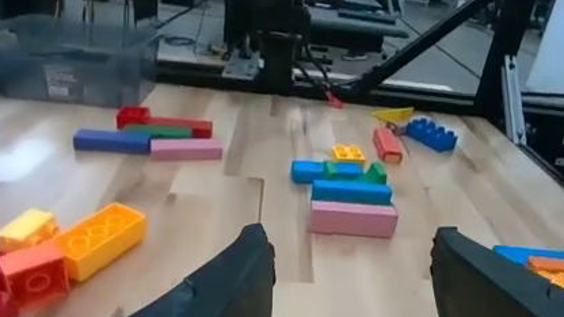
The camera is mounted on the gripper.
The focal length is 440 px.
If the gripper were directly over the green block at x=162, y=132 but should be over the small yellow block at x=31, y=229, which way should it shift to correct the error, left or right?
Left

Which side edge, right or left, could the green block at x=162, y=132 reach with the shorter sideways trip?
Left

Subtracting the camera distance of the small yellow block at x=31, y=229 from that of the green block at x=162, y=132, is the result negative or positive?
Positive

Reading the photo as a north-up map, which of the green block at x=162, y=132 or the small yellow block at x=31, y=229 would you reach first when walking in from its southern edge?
The small yellow block

